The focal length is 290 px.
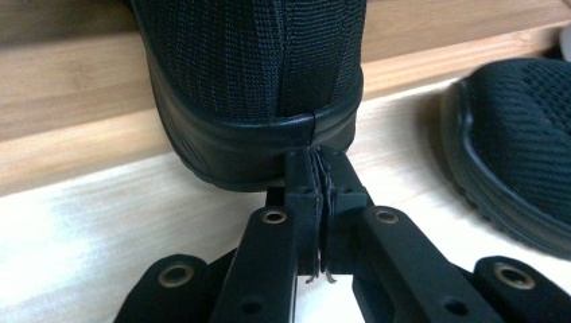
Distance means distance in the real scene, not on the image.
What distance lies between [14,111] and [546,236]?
25.4 cm

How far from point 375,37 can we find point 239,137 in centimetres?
14.9

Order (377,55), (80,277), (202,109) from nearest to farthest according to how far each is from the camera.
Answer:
(202,109) → (80,277) → (377,55)

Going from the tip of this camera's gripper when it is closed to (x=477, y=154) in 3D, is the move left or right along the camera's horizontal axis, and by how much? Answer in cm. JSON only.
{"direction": "right", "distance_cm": 7.6}

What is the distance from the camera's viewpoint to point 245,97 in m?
0.09

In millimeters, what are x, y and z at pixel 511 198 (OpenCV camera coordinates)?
(101, 16, 130)

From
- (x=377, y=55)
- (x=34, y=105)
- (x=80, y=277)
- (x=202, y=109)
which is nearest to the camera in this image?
(x=202, y=109)

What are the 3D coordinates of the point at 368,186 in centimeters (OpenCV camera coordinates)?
(4.3, 1.3, 15.2)

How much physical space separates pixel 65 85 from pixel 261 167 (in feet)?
0.38

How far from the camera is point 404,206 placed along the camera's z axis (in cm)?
15.0

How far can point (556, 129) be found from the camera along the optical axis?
0.12 meters

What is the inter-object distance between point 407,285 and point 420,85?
0.17 m

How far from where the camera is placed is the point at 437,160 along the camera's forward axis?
165mm

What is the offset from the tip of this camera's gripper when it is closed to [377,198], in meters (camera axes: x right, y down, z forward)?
(0.037, 0.011, 0.036)

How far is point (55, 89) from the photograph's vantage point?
14.2cm

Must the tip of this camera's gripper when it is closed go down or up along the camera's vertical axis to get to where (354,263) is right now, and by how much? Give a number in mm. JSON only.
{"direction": "down", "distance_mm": 21}

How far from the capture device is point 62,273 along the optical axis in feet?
0.37

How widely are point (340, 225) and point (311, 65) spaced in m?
0.05

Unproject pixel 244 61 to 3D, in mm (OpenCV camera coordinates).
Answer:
(-13, -32, 94)

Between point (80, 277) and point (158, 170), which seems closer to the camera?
point (80, 277)

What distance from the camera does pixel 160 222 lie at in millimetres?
128

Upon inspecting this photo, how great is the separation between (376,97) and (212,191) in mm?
112

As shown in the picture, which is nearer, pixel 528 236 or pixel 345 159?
pixel 345 159

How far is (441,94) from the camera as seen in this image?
18.8 cm

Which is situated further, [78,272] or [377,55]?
[377,55]

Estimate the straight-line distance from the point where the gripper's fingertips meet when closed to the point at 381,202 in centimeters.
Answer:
5.4

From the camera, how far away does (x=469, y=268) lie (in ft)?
0.46
